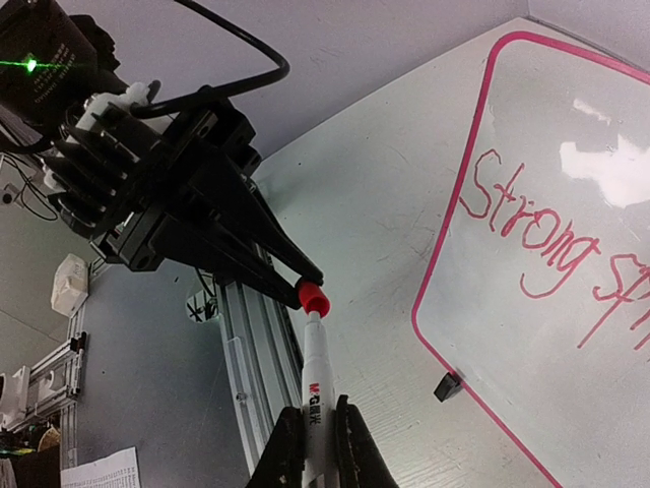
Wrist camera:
### By how much, and which way, is the whiteboard located at 531,307 off to the side of the gripper? Report lengths in centimetres. A rough figure will do.
Maybe 15 cm right.

### What is the depth gap between the gripper fingertips and the whiteboard located at 531,307, along the approach direction only? Report lengths in centimetres. A rough figure will do.
Something like 11 cm.

